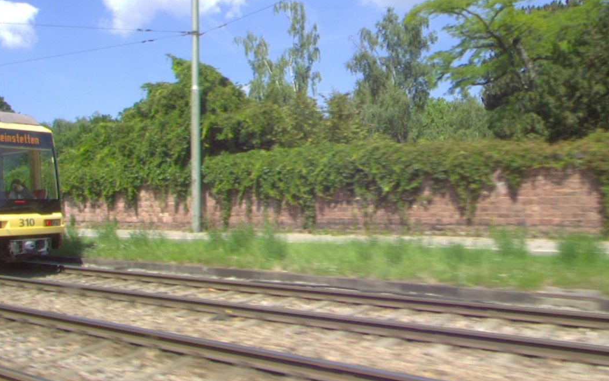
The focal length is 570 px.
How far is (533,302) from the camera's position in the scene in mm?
7237

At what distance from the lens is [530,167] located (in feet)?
47.0

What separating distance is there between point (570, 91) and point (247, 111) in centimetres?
1310

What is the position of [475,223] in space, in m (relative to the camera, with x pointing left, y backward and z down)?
(-4.68, -15.25, 0.85)

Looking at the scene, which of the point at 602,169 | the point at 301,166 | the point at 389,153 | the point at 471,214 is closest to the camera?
the point at 602,169

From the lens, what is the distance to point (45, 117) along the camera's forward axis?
1353 cm

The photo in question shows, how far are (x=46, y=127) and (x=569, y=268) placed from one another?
10950mm

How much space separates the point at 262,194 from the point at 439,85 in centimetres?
1286

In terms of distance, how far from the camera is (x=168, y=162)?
71.9ft

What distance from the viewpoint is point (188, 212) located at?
70.7 feet

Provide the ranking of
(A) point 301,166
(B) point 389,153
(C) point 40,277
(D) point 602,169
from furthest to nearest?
(A) point 301,166 > (B) point 389,153 > (D) point 602,169 > (C) point 40,277

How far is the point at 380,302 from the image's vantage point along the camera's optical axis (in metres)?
7.89

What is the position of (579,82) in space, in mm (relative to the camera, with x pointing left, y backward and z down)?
(-10569, -21184, -4018)

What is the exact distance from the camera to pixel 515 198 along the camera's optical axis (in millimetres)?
14602

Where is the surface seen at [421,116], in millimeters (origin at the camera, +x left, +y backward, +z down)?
(-7731, -37017, -4705)

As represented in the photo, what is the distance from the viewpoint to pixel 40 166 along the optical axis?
1426 centimetres

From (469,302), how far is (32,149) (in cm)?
1134

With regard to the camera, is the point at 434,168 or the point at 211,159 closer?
the point at 434,168

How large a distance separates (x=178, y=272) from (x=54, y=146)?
4086 mm

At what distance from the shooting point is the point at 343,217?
1769 centimetres

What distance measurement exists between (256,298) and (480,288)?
340 cm

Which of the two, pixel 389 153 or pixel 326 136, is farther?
pixel 326 136

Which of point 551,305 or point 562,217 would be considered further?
point 562,217
